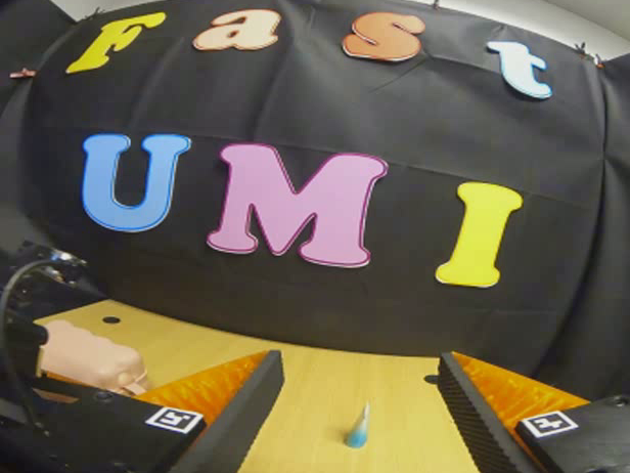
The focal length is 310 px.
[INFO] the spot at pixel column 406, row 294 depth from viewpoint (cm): 69.8
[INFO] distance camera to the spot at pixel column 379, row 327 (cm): 72.1
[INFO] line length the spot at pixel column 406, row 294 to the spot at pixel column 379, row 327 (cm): 11.6
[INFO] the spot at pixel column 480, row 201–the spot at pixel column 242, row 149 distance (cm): 56.3
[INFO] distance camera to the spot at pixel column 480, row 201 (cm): 64.5
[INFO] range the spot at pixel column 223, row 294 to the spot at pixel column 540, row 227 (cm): 83.5
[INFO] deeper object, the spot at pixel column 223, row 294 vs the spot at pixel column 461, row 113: spot at pixel column 223, row 294
